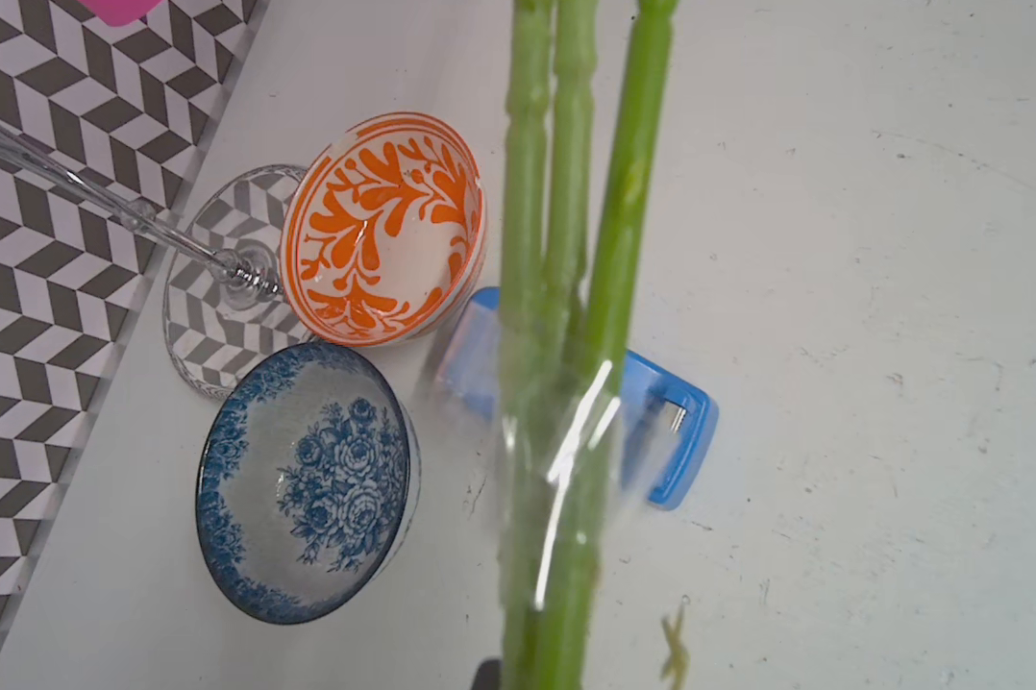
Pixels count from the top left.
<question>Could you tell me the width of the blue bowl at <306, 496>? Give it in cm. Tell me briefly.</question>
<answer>11.0 cm, roughly.</answer>
